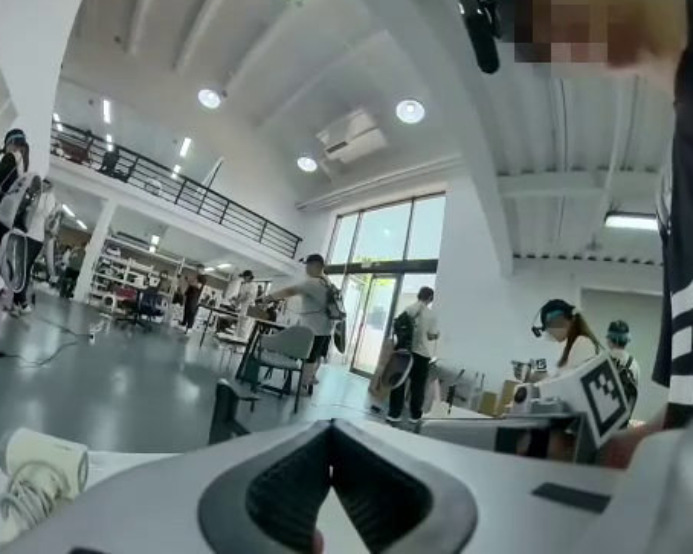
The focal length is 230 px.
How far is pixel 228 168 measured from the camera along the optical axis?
5982 mm

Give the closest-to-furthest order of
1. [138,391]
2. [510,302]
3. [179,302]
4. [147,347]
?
[138,391], [147,347], [510,302], [179,302]

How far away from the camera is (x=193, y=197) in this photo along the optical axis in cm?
506.9

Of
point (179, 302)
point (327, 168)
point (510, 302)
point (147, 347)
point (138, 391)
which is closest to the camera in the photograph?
point (138, 391)

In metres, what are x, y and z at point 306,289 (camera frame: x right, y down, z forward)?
(-0.472, 0.139, 2.657)

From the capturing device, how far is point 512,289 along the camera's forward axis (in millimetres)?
3215

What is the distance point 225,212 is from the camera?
18.387ft

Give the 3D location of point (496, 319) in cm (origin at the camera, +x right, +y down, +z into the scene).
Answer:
(233.2, 60.3, 320.1)

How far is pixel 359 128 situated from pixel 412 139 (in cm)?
127.2

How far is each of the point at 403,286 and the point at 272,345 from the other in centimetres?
378.4

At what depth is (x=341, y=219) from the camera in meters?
6.964

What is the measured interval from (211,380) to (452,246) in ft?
14.200

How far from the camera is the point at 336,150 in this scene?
186.58 inches

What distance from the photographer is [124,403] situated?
96.6cm

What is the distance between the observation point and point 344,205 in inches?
254.08

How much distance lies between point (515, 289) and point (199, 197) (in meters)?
7.238

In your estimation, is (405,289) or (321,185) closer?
(405,289)

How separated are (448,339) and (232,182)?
6668mm

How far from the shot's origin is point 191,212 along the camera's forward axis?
481.7cm

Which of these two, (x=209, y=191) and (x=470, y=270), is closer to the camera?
(x=470, y=270)

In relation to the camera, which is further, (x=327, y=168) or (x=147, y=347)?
(x=327, y=168)

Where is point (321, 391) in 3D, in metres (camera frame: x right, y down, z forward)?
(-0.323, 1.515, 2.792)

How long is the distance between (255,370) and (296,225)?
5.844 meters
